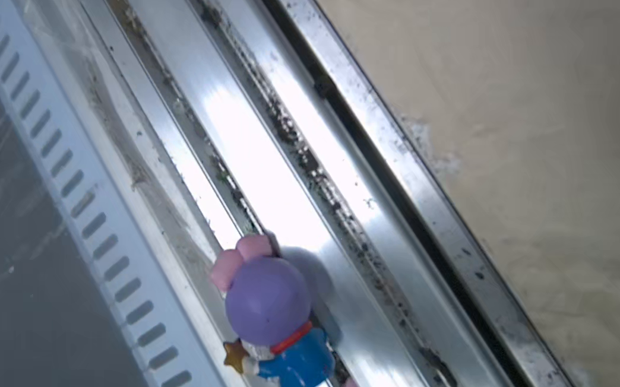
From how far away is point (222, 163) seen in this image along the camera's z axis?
0.508 ft

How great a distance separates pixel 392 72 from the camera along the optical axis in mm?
134

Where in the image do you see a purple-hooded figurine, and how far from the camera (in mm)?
(268, 315), 128 mm

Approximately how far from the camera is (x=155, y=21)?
0.157 metres

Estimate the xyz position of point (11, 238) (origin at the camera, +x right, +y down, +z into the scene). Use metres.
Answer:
(-0.159, 0.022, 0.184)

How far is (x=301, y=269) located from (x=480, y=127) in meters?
0.069

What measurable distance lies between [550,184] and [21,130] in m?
0.213

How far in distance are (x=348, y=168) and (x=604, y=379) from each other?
8.7cm

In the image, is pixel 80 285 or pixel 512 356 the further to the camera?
pixel 80 285

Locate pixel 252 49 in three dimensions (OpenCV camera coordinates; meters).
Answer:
(-0.022, -0.048, 0.148)

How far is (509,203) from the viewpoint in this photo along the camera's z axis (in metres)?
0.129

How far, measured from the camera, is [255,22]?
147 mm

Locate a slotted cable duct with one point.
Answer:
(84, 220)

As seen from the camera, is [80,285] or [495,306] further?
[80,285]

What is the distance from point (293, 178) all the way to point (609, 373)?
0.332ft

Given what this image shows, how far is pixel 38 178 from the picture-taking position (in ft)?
0.575

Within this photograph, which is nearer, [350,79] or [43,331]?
[350,79]

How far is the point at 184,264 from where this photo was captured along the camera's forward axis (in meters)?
0.158

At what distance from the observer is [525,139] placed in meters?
0.127
